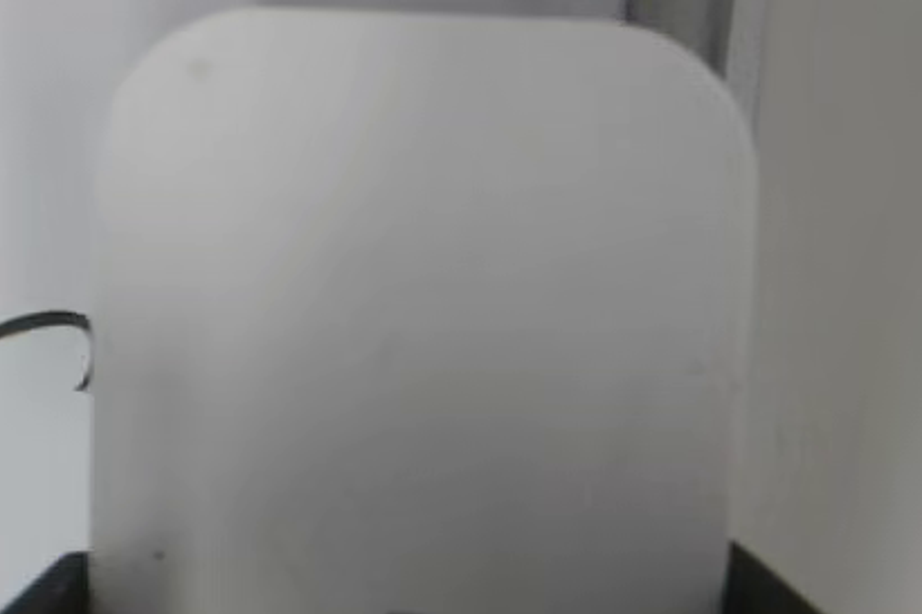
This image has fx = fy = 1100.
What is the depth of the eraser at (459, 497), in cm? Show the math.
Real size ≈ 5.9 cm
Endpoints: (93, 484), (726, 508)
Size in pixels = sqrt((726 - 93)^2 + (508 - 484)^2) = 633 px
Depth = focal length * real size / size in pixels = 1100 * 5.9 / 633 = 10.3 cm
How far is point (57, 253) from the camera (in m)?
0.17
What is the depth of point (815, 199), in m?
0.17
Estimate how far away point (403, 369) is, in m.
0.10
